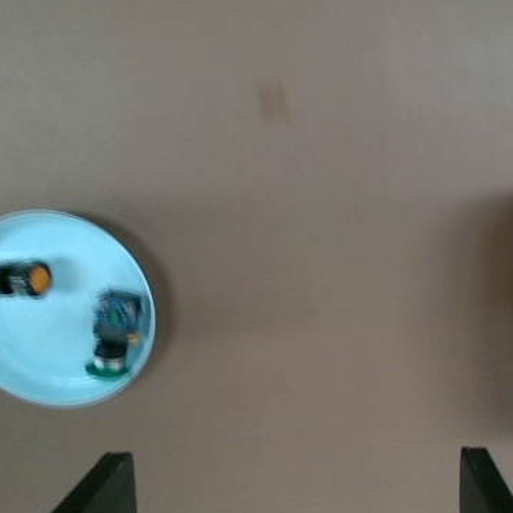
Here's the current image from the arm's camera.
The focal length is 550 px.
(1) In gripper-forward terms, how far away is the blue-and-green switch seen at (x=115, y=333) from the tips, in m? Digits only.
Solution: 0.33
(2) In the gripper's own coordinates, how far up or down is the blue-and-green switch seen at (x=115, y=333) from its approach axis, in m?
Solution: 0.04 down
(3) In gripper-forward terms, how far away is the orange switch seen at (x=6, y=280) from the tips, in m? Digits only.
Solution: 0.32
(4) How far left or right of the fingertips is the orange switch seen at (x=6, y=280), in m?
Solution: 0.28 left
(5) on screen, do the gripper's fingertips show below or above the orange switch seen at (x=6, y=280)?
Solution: below
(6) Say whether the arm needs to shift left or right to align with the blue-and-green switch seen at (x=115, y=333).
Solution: left
